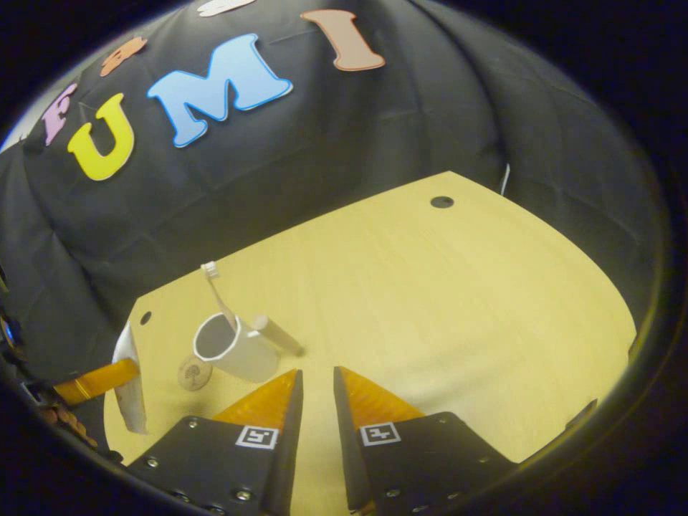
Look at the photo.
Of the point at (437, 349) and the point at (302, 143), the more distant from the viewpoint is the point at (302, 143).
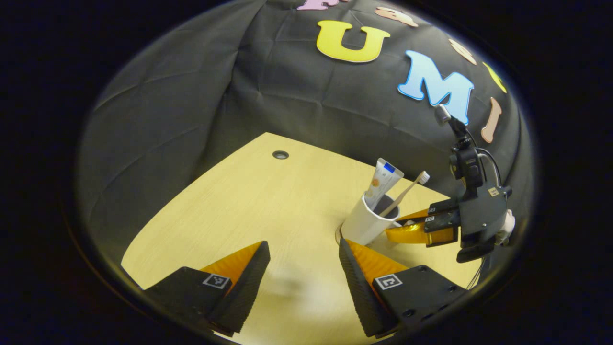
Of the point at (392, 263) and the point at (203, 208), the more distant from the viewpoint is the point at (203, 208).
